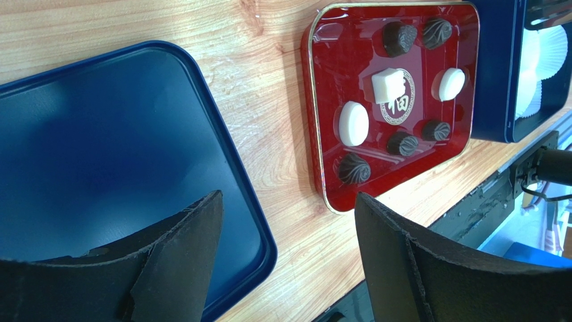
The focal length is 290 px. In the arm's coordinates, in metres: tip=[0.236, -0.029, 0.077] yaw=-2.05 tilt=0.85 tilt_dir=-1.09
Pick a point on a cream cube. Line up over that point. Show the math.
Cream cube: pixel (388, 81)
Where the gripper would land: (235, 172)
Error right in the image ≈ 0.142 m
Error up in the image ≈ 0.068 m
Image right, in the arm's axes = (cos(yaw), sin(yaw)) = (cos(-2.05), sin(-2.05)) = (-0.461, -0.887)
Image up, in the arm's axes = (-sin(yaw), cos(yaw)) = (0.887, -0.461)
Move = error right × image right + error up × image up = 0.142 × (-0.461, -0.887) + 0.068 × (0.887, -0.461) = (-0.005, -0.157) m
New position = tip + move = (0.236, -0.029) + (-0.005, -0.157) = (0.231, -0.186) m
Distance to move = √((-0.005)² + (-0.157)²) = 0.157 m
Lined up to begin with (within 0.02 m)? 0.157 ≥ 0.02, so no
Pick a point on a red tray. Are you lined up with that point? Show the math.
Red tray: pixel (344, 56)
Where the gripper would land: (235, 172)
Error right in the image ≈ 0.100 m
Error up in the image ≈ 0.087 m
Image right, in the arm's axes = (cos(yaw), sin(yaw)) = (cos(-2.05), sin(-2.05)) = (-0.461, -0.887)
Image up, in the arm's axes = (-sin(yaw), cos(yaw)) = (0.887, -0.461)
Move = error right × image right + error up × image up = 0.100 × (-0.461, -0.887) + 0.087 × (0.887, -0.461) = (0.031, -0.129) m
New position = tip + move = (0.236, -0.029) + (0.031, -0.129) = (0.267, -0.158) m
Distance to move = √(0.031² + (-0.129)²) = 0.133 m
Lined up (within 0.02 m)? 0.133 ≥ 0.02, so no
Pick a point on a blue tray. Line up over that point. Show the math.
Blue tray: pixel (118, 150)
Where the gripper would land: (235, 172)
Error right in the image ≈ -0.071 m
Error up in the image ≈ 0.022 m
Image right, in the arm's axes = (cos(yaw), sin(yaw)) = (cos(-2.05), sin(-2.05)) = (-0.461, -0.887)
Image up, in the arm's axes = (-sin(yaw), cos(yaw)) = (0.887, -0.461)
Move = error right × image right + error up × image up = -0.071 × (-0.461, -0.887) + 0.022 × (0.887, -0.461) = (0.052, 0.053) m
New position = tip + move = (0.236, -0.029) + (0.052, 0.053) = (0.288, 0.024) m
Distance to move = √(0.052² + 0.053²) = 0.074 m
Lined up to begin with (within 0.02 m)? 0.074 ≥ 0.02, so no
